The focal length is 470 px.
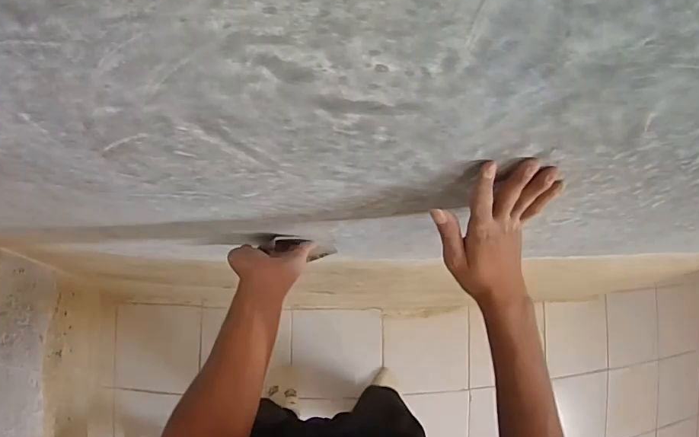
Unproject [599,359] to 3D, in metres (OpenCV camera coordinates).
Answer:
(1.014, 0.554, 1.619)

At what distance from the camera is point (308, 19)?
193 mm

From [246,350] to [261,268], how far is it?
3.94 inches

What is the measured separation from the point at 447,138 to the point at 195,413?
14.19 inches

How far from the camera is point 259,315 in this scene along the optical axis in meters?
0.518

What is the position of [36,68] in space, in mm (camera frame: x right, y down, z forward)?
(-172, -85, 209)

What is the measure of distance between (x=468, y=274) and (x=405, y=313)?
1198 mm

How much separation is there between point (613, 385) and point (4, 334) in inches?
80.83

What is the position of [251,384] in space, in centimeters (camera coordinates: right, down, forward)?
(-10.2, 18.1, 47.7)

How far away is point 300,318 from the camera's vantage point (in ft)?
5.023

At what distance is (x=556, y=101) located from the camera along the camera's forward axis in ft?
0.848

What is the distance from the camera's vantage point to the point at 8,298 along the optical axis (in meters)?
0.874

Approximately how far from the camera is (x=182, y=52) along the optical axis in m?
0.211

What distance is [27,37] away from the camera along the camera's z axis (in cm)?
18.1

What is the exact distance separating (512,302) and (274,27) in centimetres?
34.7

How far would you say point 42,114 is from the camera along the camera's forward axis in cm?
26.4

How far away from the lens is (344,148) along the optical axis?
337 mm
